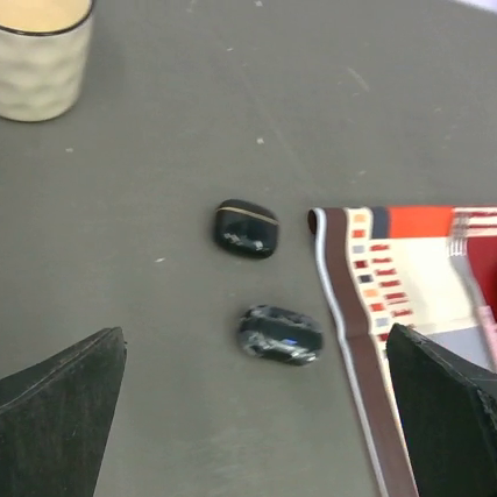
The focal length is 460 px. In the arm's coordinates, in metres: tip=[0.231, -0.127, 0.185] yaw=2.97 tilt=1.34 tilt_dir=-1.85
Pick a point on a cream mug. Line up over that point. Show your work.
Cream mug: at (16, 51)
Going straight down, the gripper lands at: (144, 414)
Offset right in the image ≈ -0.114 m
Offset up in the image ≈ 0.189 m
Image right, in the arm's axes = (cos(yaw), sin(yaw)) = (cos(2.97), sin(2.97)) = (-0.985, 0.171)
Image up, in the arm's axes = (-sin(yaw), cos(yaw)) = (-0.171, -0.985)
Move = offset right × image right + offset up × image up = -0.114 × (-0.985, 0.171) + 0.189 × (-0.171, -0.985) = (0.080, -0.206) m
Goal = tip + move = (0.231, -0.127) + (0.080, -0.206) = (0.311, -0.333) m
Length of the move = √(0.080² + (-0.206)²) = 0.221 m
Lined up already (within 0.02 m)? 0.221 ≥ 0.02, so no
